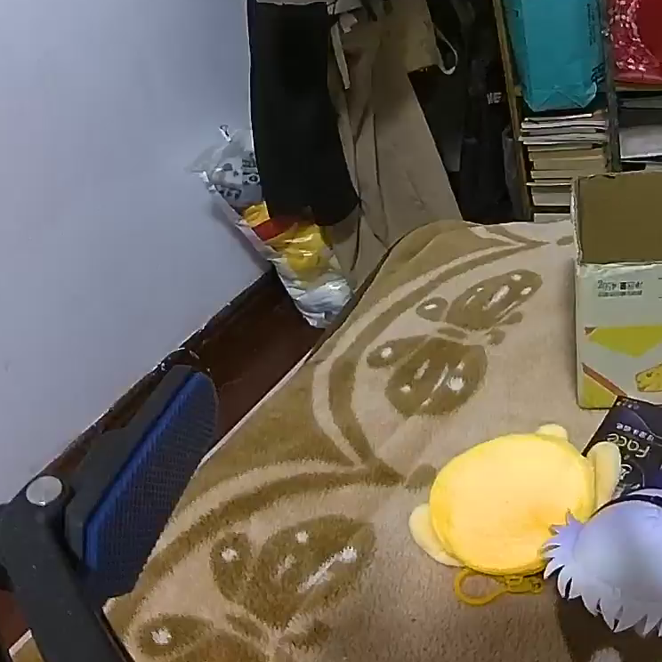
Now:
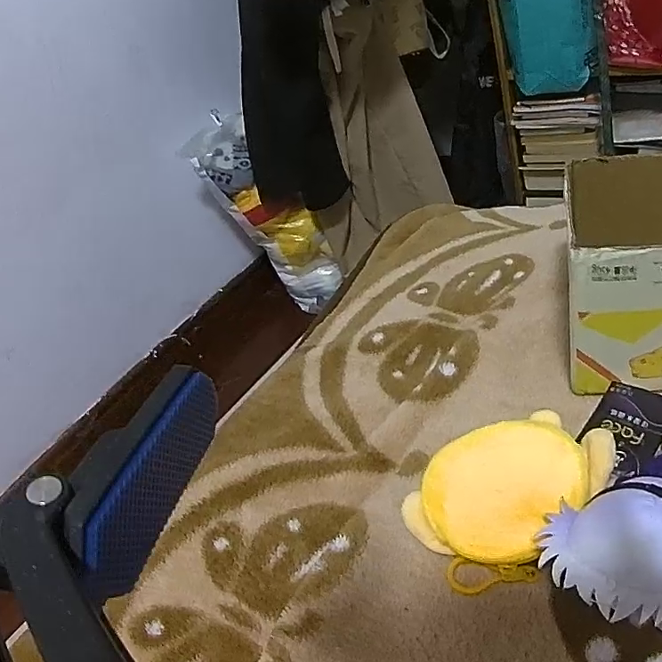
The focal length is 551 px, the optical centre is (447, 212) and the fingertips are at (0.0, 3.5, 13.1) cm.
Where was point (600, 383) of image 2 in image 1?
[606, 397]
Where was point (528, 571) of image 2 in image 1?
[535, 582]
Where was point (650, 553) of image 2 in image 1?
[655, 564]
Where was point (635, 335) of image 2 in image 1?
[641, 350]
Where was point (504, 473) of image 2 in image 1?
[511, 485]
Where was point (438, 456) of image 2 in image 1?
[445, 469]
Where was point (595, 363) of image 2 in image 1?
[601, 377]
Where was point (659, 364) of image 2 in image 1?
out of view
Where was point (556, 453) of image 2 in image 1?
[562, 466]
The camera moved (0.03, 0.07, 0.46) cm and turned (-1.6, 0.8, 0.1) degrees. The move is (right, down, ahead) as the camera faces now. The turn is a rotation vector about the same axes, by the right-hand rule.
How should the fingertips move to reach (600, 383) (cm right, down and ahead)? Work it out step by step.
Same point in image 1: (606, 397)
Lens distortion: too large to triangulate
Estimated depth ≈ 33.7 cm
Right of the camera ≈ 10.0 cm
Down from the camera ≈ 11.1 cm
Offset = (right, down, depth) − fingertips = (10.0, 11.1, 33.7) − (0.0, 3.5, 13.1) = (10.0, 7.6, 20.6) cm
Is that point where the fingertips would close? no
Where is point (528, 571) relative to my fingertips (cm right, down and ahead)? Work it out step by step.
Same point in image 1: (535, 582)
Lens distortion: too large to triangulate
Estimated depth ≈ 24.2 cm
Right of the camera ≈ 4.3 cm
Down from the camera ≈ 18.9 cm
Offset = (right, down, depth) − fingertips = (4.3, 18.9, 24.2) − (0.0, 3.5, 13.1) = (4.3, 15.4, 11.1) cm
Is that point where the fingertips would close? no
